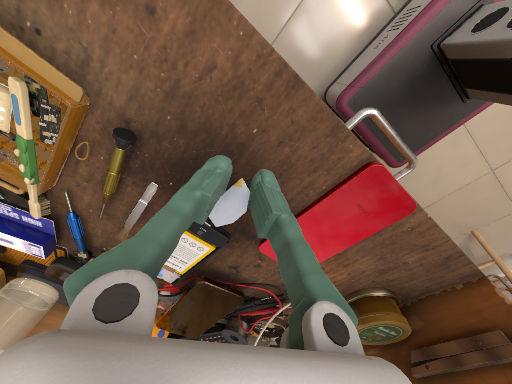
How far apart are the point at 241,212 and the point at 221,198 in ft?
0.057

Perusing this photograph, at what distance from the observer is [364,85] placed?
0.582 metres

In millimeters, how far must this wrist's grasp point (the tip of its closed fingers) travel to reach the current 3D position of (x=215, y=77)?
76

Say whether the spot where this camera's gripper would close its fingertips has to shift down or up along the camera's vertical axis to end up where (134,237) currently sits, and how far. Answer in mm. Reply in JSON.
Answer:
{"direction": "down", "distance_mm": 23}

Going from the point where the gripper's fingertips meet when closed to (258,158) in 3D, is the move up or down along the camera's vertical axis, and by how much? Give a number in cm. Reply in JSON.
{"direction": "up", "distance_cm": 2.2}

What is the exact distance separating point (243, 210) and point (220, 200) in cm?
1.8

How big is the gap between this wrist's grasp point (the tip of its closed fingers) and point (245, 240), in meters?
0.120

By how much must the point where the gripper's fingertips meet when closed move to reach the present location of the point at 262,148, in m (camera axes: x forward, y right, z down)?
(0.031, 0.017, -0.030)

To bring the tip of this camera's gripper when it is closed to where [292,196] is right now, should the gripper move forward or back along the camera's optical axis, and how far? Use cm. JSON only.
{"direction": "forward", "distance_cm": 5.9}

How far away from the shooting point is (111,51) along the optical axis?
13.1 centimetres

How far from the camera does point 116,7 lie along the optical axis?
11.8cm

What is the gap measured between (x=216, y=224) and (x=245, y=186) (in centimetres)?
4.3

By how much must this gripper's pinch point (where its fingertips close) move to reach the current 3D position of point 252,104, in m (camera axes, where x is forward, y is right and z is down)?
(0.011, 0.009, -0.059)

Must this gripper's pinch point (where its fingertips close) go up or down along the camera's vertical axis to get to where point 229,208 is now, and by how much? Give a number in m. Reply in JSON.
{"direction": "down", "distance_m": 0.020}

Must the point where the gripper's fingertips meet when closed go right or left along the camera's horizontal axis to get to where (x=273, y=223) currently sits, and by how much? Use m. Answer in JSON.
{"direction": "right", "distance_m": 0.021}

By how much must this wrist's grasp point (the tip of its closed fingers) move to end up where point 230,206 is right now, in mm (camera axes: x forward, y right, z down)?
(3, -7, 18)

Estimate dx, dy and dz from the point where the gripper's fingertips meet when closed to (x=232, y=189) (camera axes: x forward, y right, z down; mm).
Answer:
(-4, -4, 6)

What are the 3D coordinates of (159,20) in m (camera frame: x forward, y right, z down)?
(0.121, -0.061, -0.108)

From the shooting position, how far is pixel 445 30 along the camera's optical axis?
503 mm

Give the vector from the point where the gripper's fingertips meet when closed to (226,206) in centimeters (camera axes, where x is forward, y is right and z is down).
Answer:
(0.4, -1.0, 1.8)
